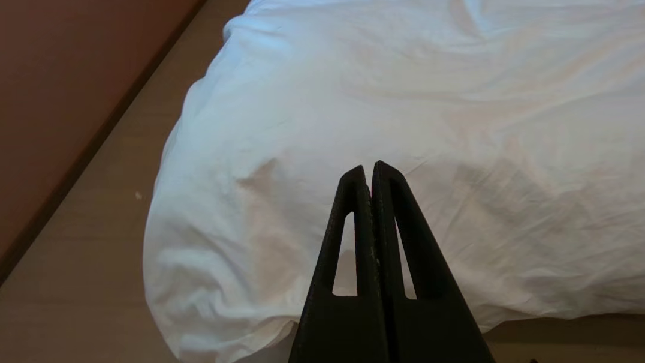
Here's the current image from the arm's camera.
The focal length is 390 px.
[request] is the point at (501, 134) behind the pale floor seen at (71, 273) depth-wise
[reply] No.
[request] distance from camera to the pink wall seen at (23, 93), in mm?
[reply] 1094
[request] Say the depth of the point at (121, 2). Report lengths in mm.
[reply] 1527
